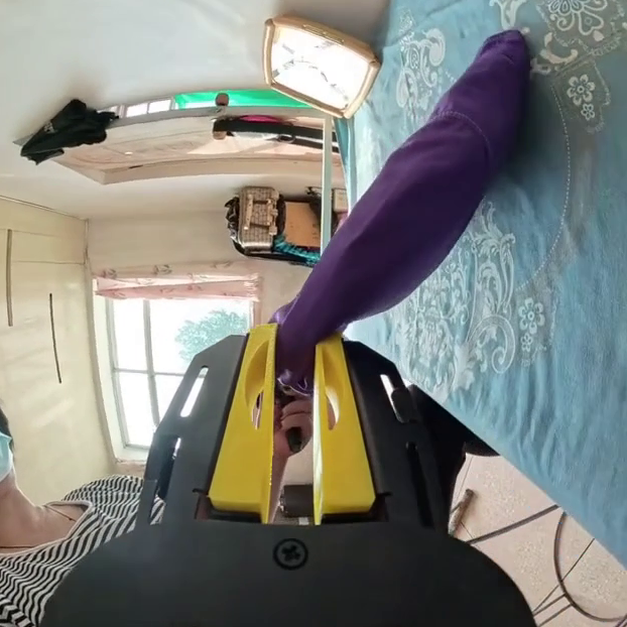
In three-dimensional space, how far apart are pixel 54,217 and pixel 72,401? about 240 cm
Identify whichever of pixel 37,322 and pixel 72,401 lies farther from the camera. pixel 72,401
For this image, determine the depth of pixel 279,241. about 268 cm
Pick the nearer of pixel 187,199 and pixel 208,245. pixel 187,199
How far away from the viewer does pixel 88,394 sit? about 311 cm
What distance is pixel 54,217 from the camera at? about 239 cm
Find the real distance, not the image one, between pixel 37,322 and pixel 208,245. about 228 cm
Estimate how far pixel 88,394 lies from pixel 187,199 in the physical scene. about 304 cm
